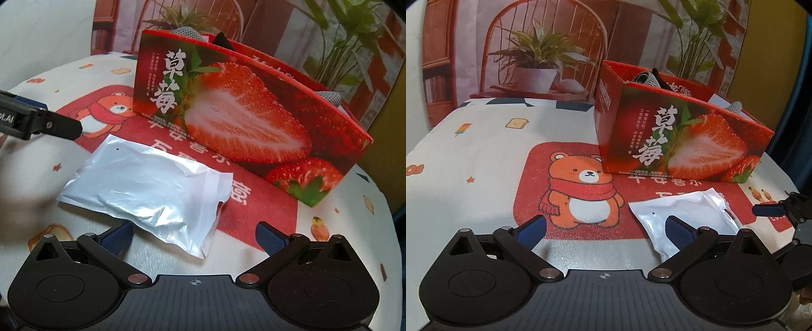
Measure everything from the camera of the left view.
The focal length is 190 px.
**Question:** Is pixel (166, 112) more in the foreground than the strawberry box near (241, 115)?
**Answer:** no

**Question:** Is pixel (155, 200) more in the foreground than pixel (160, 103)?
**Answer:** yes

**Question:** Is pixel (216, 157) more in the foreground than pixel (206, 259)?
**Answer:** no

**Question:** Is pixel (225, 112) more in the foreground than pixel (205, 300)?
**Answer:** no

**Question:** What is the true 3D distance from the strawberry box near (241, 115) to pixel (155, 200)?
**Answer:** 13.6cm

